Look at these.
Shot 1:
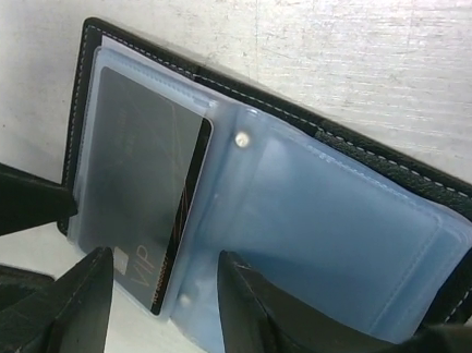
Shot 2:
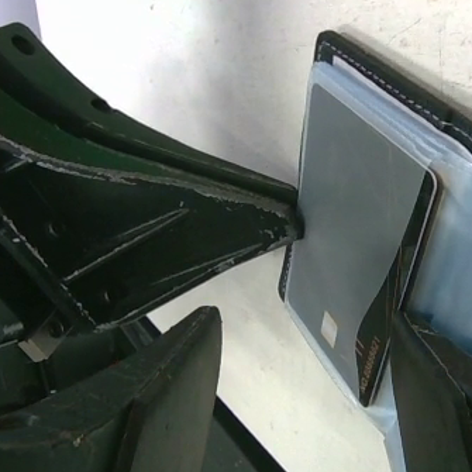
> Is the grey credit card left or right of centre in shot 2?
right
